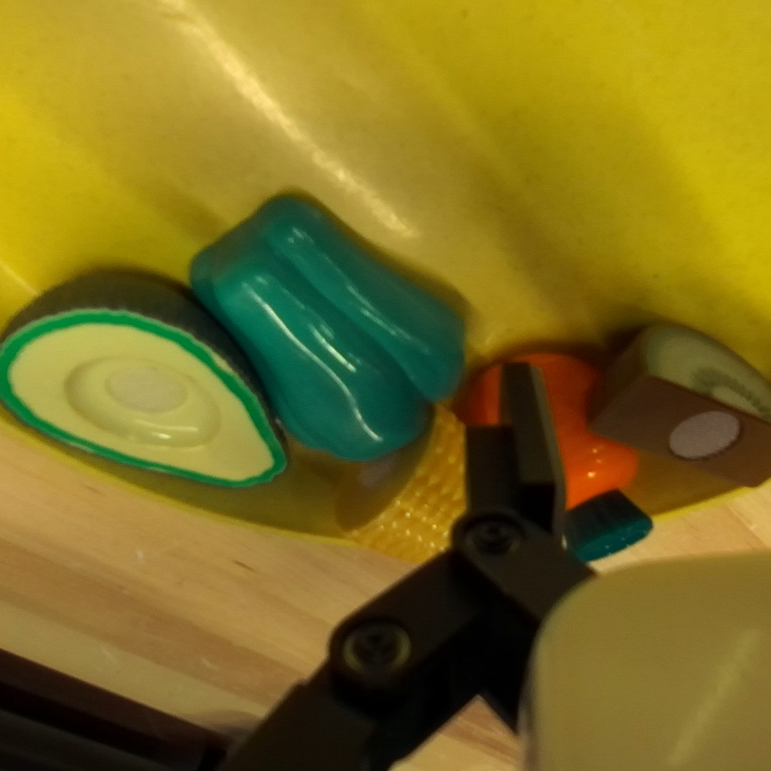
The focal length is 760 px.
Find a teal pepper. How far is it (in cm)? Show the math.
Pixel: (350, 338)
Endpoints: (207, 247), (430, 416)
Size in pixels = √((430 − 207)² + (416 − 247)²) = 280 px
Physical size ≈ 5.9 cm
Depth = focal length × physical size / size in pixels = 760 × 5.9 / 280 = 16.0 cm
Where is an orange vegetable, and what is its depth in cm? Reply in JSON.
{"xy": [597, 459], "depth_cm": 16.9}
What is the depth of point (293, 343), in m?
0.15
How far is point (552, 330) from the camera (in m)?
0.18
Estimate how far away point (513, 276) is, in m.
0.17
